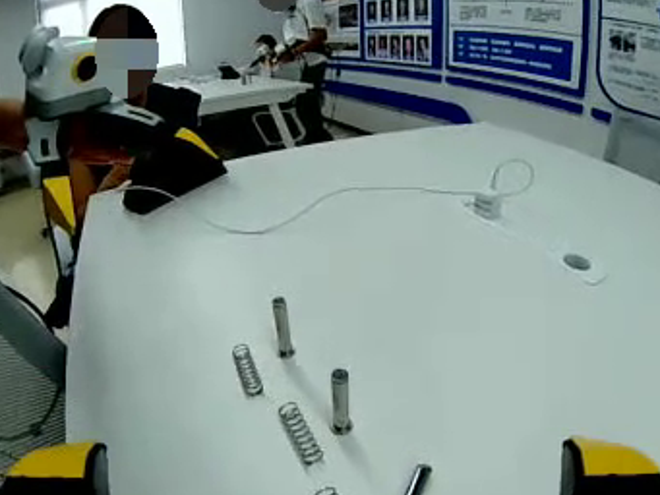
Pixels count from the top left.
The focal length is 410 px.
From this vantage point, how far off is the surface at [455, 12]?
Answer:
The surface at [455, 12] sits about 2.49 metres away.
in the picture how much farther away the surface at [399, 55] is than the surface at [554, 138]
Answer:
Depth difference is 1.06 metres.
What's the depth of the surface at [126, 352] in this frame?
Answer:
Approximately 0.36 metres.
Find the distance between the surface at [16, 188] and the camera.
Answer:
Close to 3.71 metres.
What's the camera's distance to the surface at [575, 155]?
Answer:
Close to 0.93 metres.
